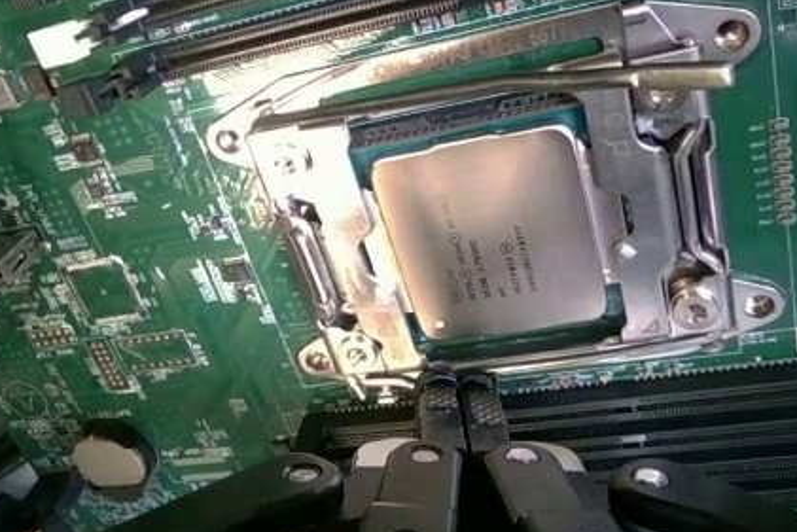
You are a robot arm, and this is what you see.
Could you estimate how far the cpu at (481, 230) is from the camera?

The depth is 5.6 inches.

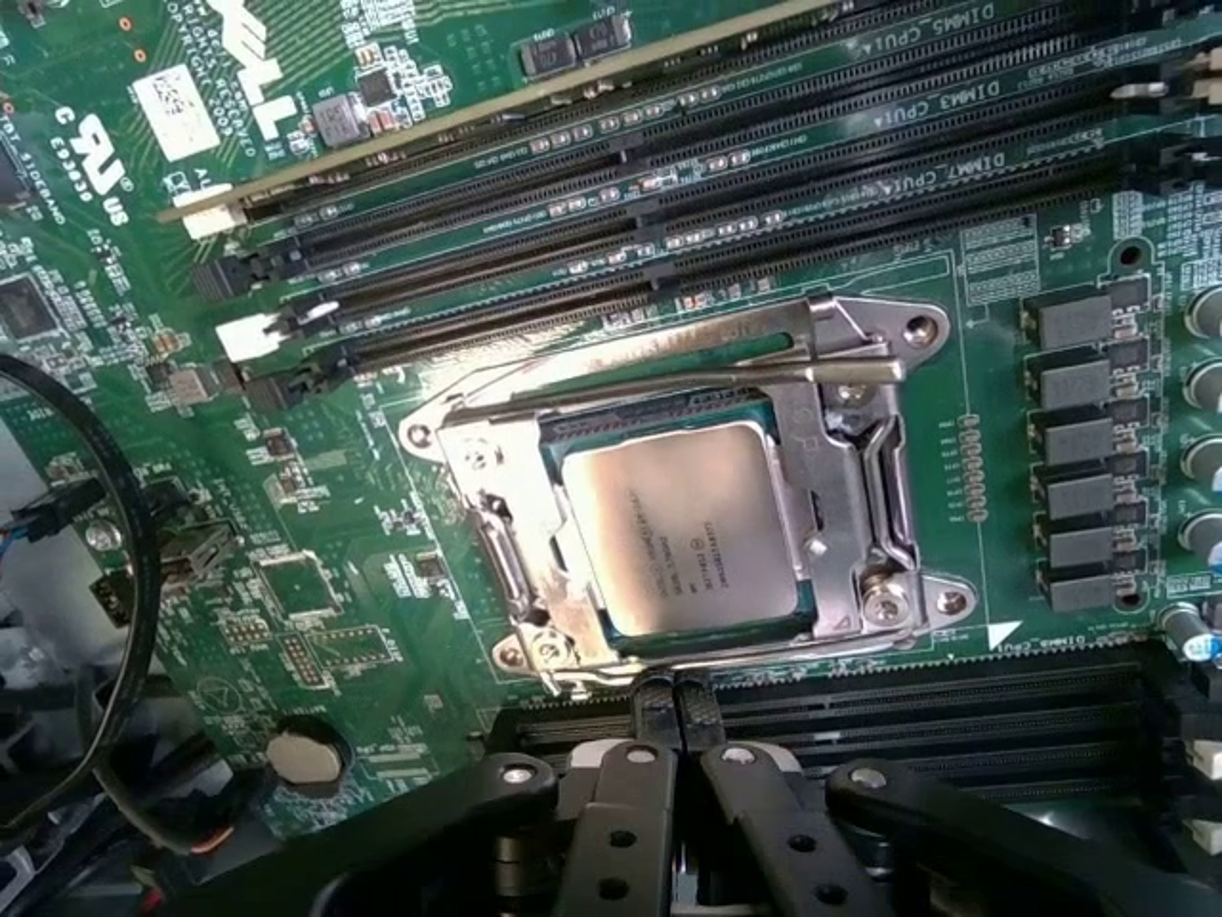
Could you estimate how far the cpu at (676, 524) is from the camera?

The depth is 5.6 inches.

